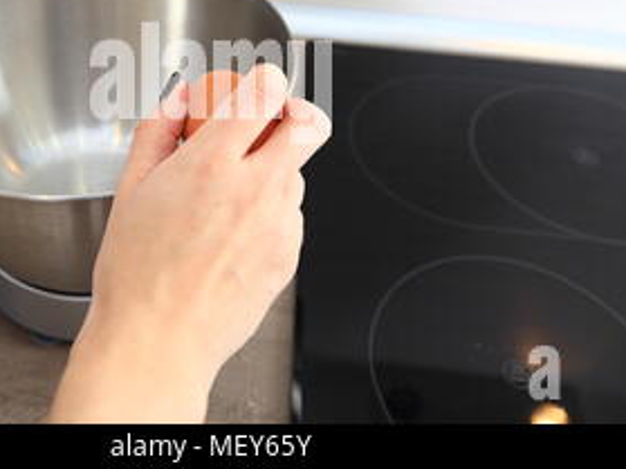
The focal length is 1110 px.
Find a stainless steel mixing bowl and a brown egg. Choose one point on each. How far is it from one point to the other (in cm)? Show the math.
Stainless steel mixing bowl: pixel (34, 90), depth ≈ 73.9 cm
Brown egg: pixel (212, 99), depth ≈ 54.2 cm
Offset in the image plane ≈ 11.8 cm
Depth offset = 73.9 − 54.2 = 19.7 cm
Straight-line distance = √(offset in the image plane² + depth offset²) = √(11.8² + 19.7²) = 23.0 cm
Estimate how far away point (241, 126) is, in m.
0.51
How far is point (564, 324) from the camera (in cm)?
68.1
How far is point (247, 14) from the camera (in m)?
0.67
